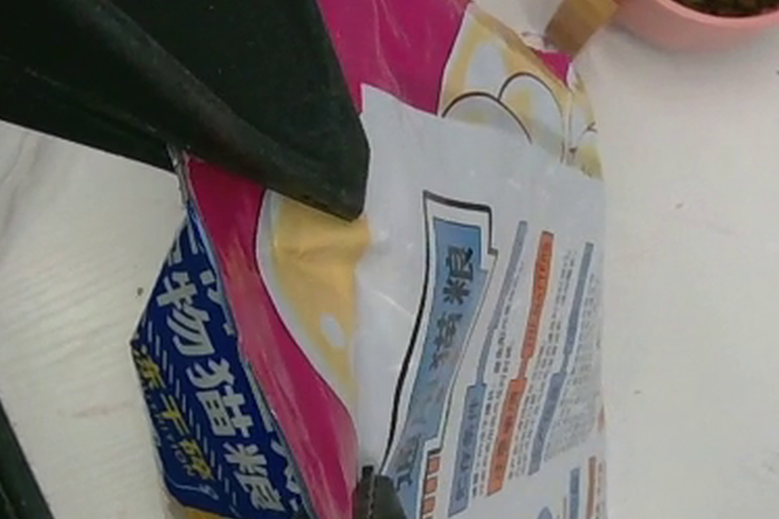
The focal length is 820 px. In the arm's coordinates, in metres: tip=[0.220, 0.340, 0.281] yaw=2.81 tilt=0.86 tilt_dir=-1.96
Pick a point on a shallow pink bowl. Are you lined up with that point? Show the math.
Shallow pink bowl: pixel (665, 23)
Spot straight below the gripper: (344, 415)
Gap right in the image ~ 0.149 m
Gap up in the image ~ 0.181 m
Image right, in the arm's axes = (cos(yaw), sin(yaw)) = (cos(2.81), sin(2.81)) = (-0.946, 0.326)
Image up, in the arm's axes = (-sin(yaw), cos(yaw)) = (-0.326, -0.946)
Move = gap right * image right + gap up * image up = 0.149 * (-0.946, 0.326) + 0.181 * (-0.326, -0.946) = (-0.200, -0.123) m
Target = tip + move = (0.220, 0.340) + (-0.200, -0.123) = (0.020, 0.217) m
Distance to move = sqrt((-0.200)**2 + (-0.123)**2) = 0.235 m
Lined up (within 0.02 m)? 0.235 >= 0.02, so no
